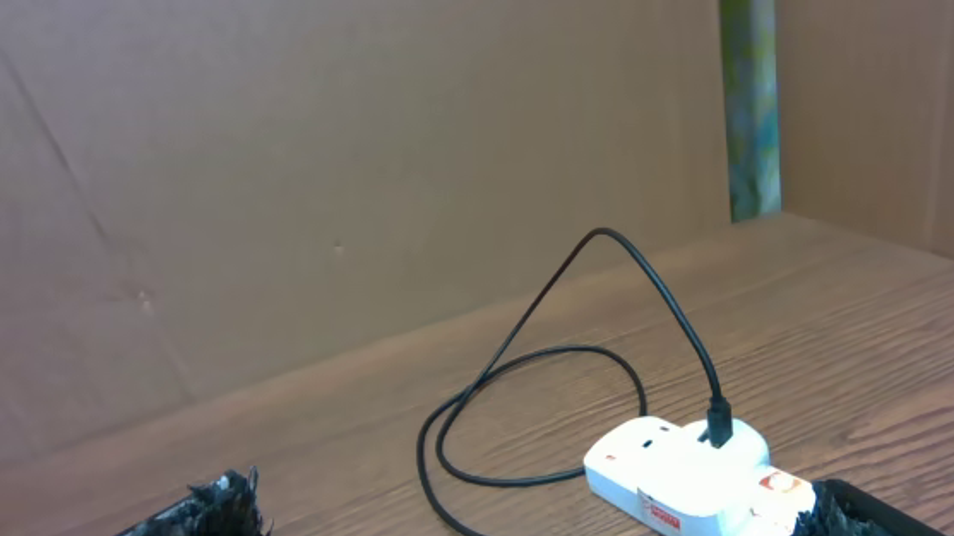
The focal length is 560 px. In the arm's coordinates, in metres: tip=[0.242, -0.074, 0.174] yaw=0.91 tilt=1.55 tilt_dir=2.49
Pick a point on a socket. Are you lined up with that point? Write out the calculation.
Socket: pixel (684, 488)
Where the gripper would land if lowered vertically: below the image
Gap right in the image ~ 0.040 m
Gap up in the image ~ 0.134 m
Image right, in the arm's axes = (cos(yaw), sin(yaw)) = (cos(0.91), sin(0.91)) = (0.614, 0.790)
Image up, in the arm's axes = (-sin(yaw), cos(yaw)) = (-0.790, 0.614)
Move = gap right * image right + gap up * image up = 0.040 * (0.614, 0.790) + 0.134 * (-0.790, 0.614) = (-0.081, 0.114) m
Goal = tip + move = (0.242, -0.074) + (-0.081, 0.114) = (0.161, 0.040) m
Distance to move = sqrt((-0.081)**2 + 0.114**2) = 0.140 m
Lined up (within 0.02 m)? 0.140 >= 0.02, so no
